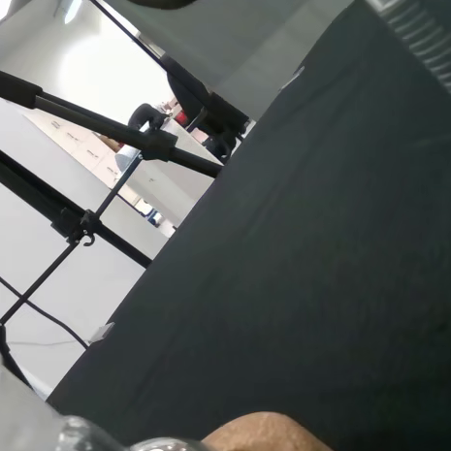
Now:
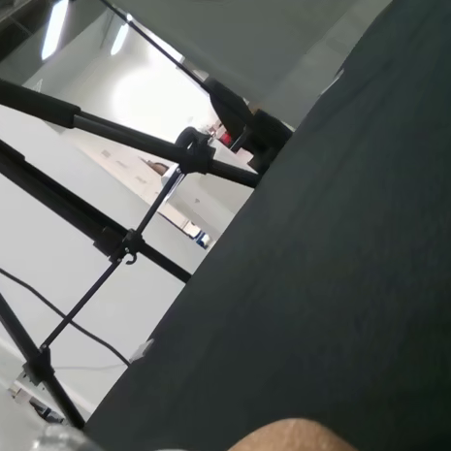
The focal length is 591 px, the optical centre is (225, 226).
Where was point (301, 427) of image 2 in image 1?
[273, 419]
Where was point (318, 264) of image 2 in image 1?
[279, 263]
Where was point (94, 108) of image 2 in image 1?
[45, 78]
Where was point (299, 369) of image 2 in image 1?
[261, 361]
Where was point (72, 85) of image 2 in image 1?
[22, 53]
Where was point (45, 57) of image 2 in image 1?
out of view
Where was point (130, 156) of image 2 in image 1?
[82, 129]
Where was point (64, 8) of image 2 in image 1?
out of view
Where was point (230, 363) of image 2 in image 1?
[194, 351]
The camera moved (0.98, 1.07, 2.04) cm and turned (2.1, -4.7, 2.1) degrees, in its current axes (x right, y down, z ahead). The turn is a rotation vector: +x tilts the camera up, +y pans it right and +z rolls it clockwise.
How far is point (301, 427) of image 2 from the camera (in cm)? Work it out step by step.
Match in image 1: (273, 419)
Lens distortion: small
With the camera's turn undone = (273, 419) rotated by (-2.1, 4.7, -2.1) degrees = (331, 443)
Parallax in x = 331 - 301 = 30 px
Pixels from centre = 331 - 225 = 106 px
Depth = (focal length * move right - pixels from centre * move ahead) / parallax = (591 * 0.98 - 106 * 2.04) / 30 = (579.18 - 216.24) / 30 = 362.94 / 30 = 12.1 cm
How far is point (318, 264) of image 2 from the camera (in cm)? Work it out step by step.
Match in image 1: (279, 263)
Lens distortion: small
With the camera's turn undone = (279, 263) rotated by (-2.1, 4.7, -2.1) degrees = (330, 282)
Parallax in y = 282 - 264 = 18 px
Pixels from centre = 282 - 226 = 56 px
Depth = (focal length * move down - pixels from centre * move ahead) / parallax = (591 * 1.07 - 56 * 2.04) / 18 = (632.37 - 114.24) / 18 = 518.13 / 18 = 28.8 cm
